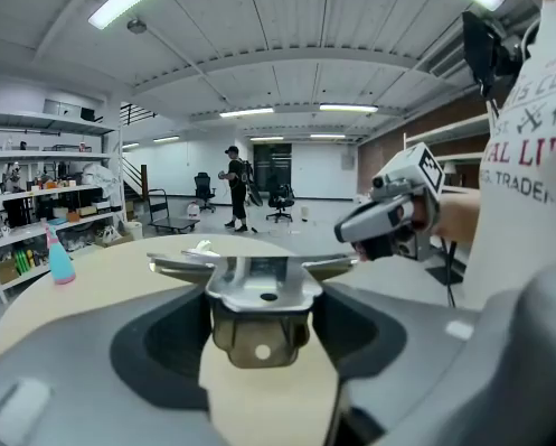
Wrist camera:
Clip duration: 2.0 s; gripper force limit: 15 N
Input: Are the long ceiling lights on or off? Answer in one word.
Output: On
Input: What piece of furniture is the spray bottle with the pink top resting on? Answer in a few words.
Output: A round table
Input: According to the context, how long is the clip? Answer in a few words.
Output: 2.0 s
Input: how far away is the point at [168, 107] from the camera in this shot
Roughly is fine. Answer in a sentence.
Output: The point at [168, 107] lies at roughly 2.84 meters from the camera.
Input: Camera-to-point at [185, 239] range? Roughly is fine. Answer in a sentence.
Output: The point at [185, 239] lies at roughly 0.74 meters from the camera.
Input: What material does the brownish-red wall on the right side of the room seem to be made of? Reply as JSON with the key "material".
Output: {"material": "brick"}
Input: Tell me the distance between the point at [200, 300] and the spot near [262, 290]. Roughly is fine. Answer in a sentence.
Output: A string stretched from the point at [200, 300] to the spot near [262, 290] would measure 0.04 meters.
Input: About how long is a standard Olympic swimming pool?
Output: A standard Olympic swimming pool is 50 metres long.
